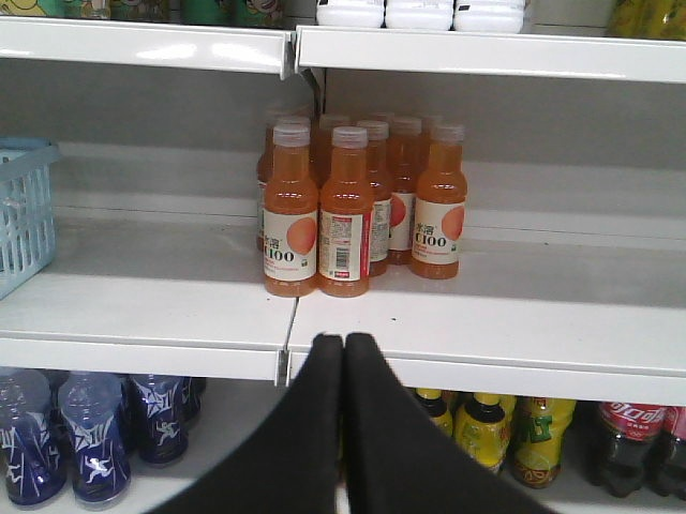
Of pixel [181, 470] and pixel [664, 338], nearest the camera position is pixel [664, 338].
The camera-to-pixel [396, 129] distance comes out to 0.688 meters.
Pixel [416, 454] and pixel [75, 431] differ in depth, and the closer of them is pixel [416, 454].
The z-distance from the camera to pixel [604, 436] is 0.733 meters.
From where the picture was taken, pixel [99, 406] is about 0.653 meters away.
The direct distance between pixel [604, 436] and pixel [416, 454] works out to 0.786 meters.
